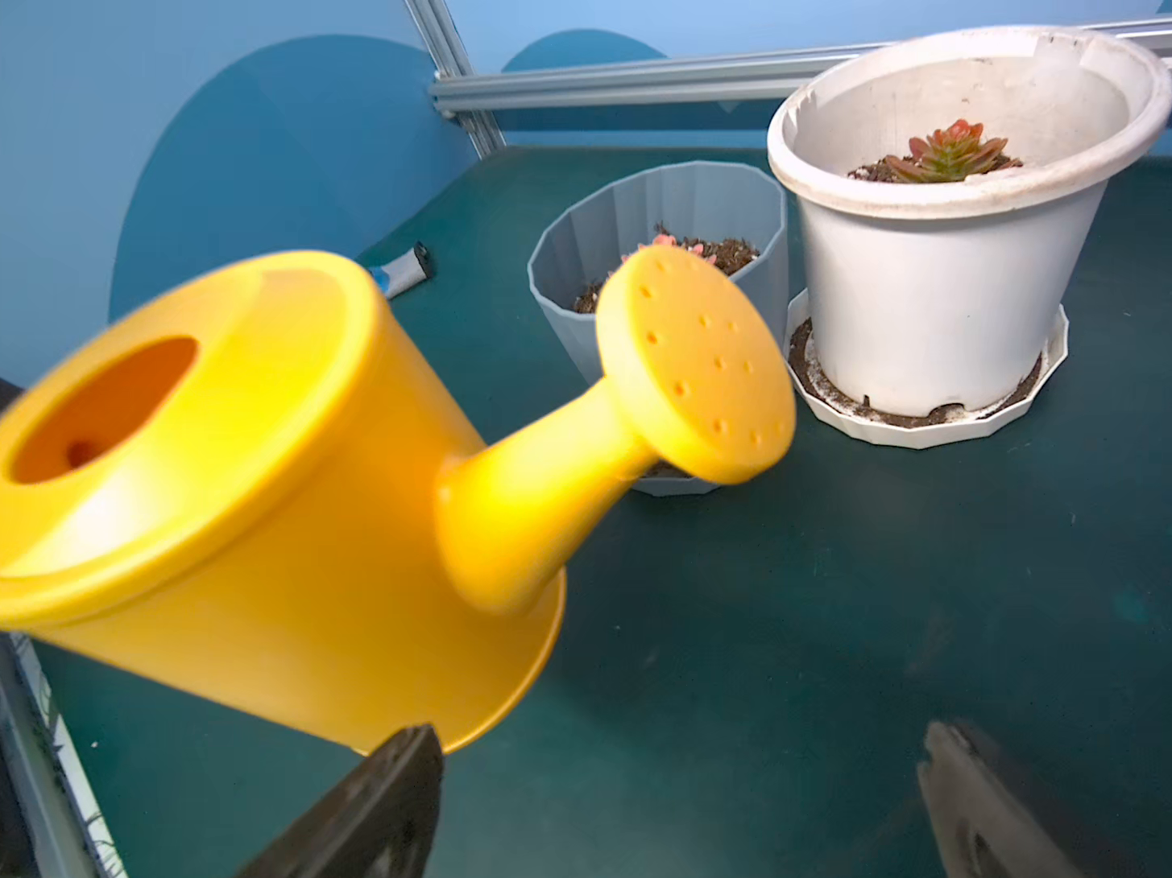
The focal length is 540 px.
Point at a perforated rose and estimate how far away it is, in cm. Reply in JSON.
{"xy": [694, 359], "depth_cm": 10.7}
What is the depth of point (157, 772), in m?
0.317
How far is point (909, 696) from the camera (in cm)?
24.7
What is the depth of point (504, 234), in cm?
65.4
